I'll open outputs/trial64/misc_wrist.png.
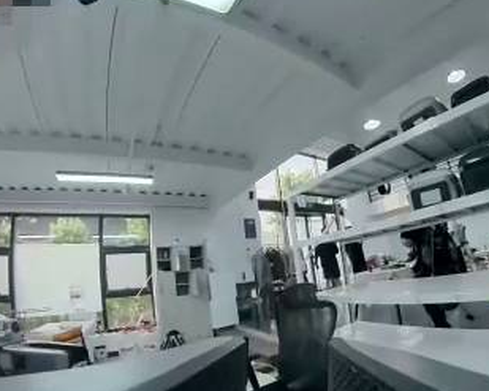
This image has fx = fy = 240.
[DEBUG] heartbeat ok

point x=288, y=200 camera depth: 1.9 m
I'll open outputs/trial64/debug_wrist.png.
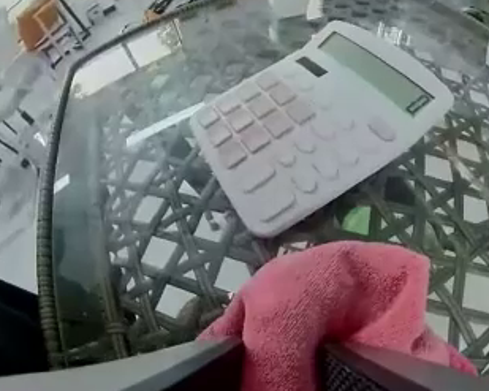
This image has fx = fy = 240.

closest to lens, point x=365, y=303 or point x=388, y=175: point x=365, y=303
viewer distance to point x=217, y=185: 0.2 m
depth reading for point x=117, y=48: 0.3 m
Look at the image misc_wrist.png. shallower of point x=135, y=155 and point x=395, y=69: point x=395, y=69
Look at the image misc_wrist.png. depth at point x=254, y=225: 5.3 m
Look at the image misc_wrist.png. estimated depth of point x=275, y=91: 2.2 m
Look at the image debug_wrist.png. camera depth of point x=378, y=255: 0.1 m
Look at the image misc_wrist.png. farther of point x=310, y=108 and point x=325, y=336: point x=310, y=108
